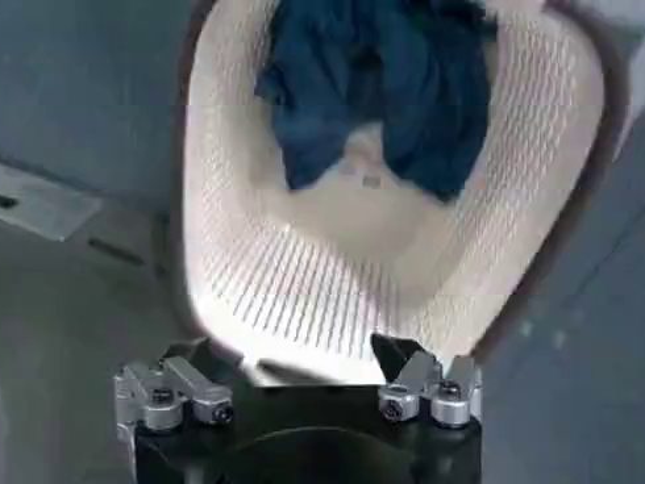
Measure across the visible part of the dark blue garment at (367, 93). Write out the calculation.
True size ≈ 21.4 cm
Endpoints: (257, 85), (488, 103)
Size in the image = sqrt((488 - 257)^2 + (103 - 85)^2) = 232 px
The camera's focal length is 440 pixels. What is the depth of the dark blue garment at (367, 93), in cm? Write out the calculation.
Distance from the camera = focal length * true size / size in the image = 440 * 21.4 / 232 = 40.6 cm
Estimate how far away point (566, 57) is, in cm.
25.4
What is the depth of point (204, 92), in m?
0.320
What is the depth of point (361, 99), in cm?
41.8
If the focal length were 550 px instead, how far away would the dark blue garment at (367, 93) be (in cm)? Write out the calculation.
Distance from the camera = focal length * true size / size in the image = 550 * 21.4 / 232 = 50.7 cm
